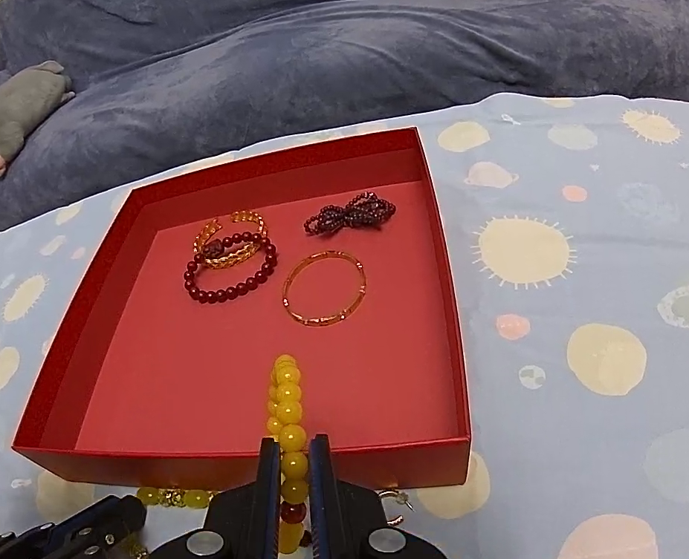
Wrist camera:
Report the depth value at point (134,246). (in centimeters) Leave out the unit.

35.6

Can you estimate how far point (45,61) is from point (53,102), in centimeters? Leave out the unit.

31.3

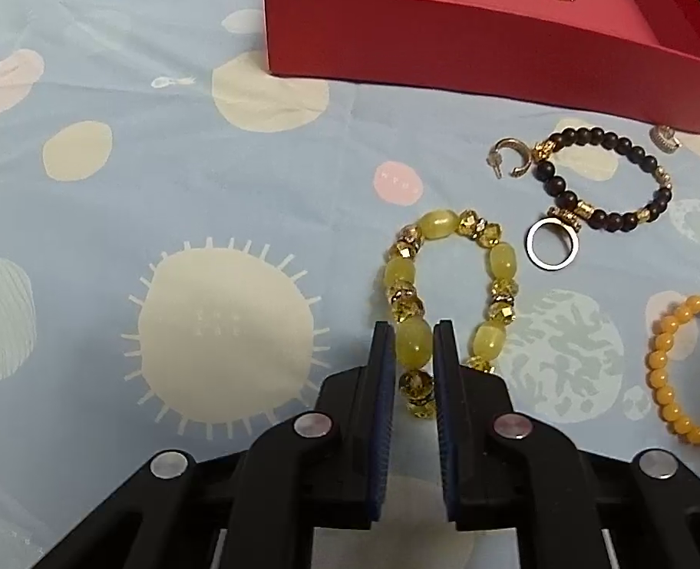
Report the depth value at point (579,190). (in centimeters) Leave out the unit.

18.2

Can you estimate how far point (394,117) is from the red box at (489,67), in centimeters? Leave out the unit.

4.7

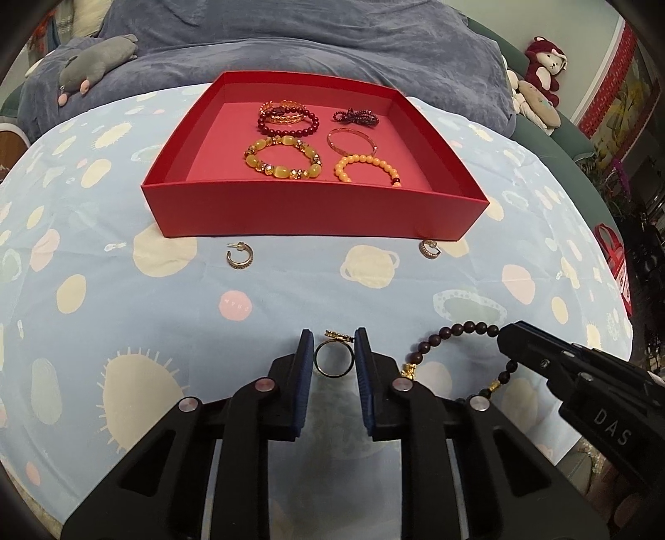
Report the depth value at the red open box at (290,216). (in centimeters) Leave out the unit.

15.7

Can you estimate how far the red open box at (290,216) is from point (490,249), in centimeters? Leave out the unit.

18.9

